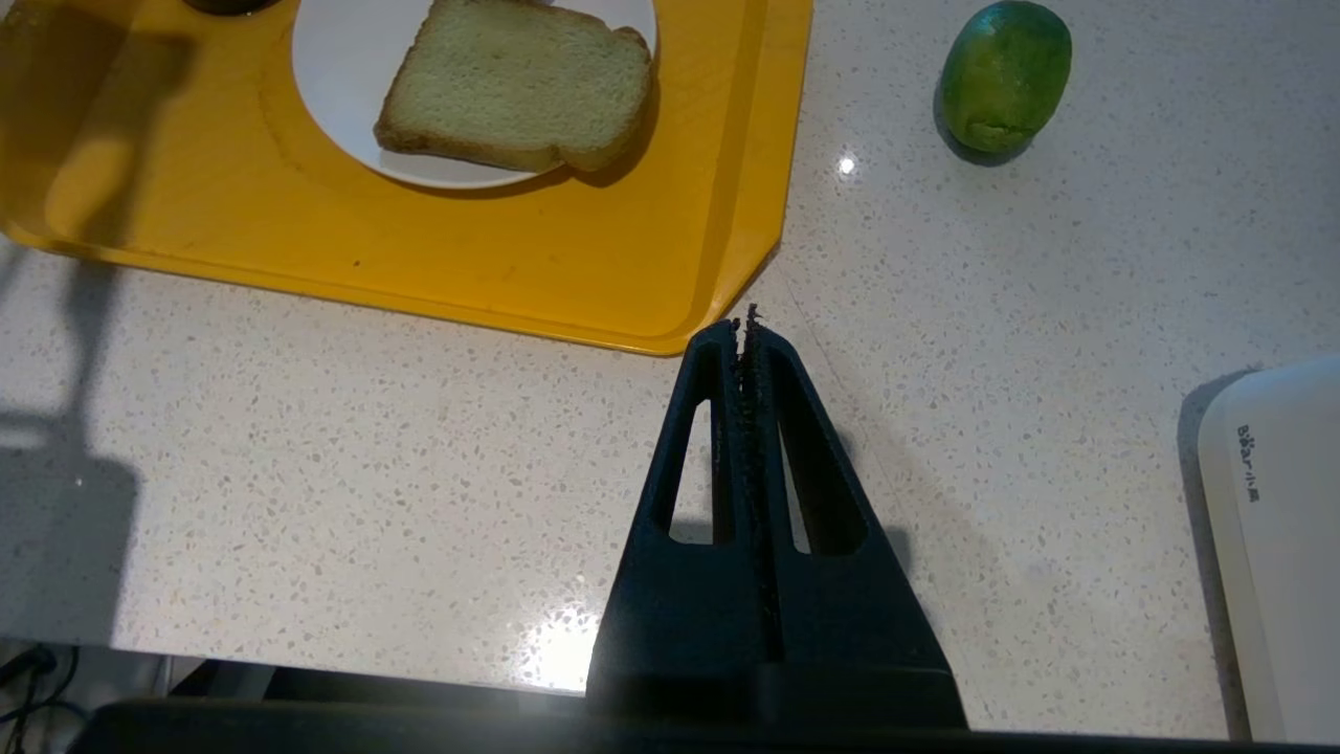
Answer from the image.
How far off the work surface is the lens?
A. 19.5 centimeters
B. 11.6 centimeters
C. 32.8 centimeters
C
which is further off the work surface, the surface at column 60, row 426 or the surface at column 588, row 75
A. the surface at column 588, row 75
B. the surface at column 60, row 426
A
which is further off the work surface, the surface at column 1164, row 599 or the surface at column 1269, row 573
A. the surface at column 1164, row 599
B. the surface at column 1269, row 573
B
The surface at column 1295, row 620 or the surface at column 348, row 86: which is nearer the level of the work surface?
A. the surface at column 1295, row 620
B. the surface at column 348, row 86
B
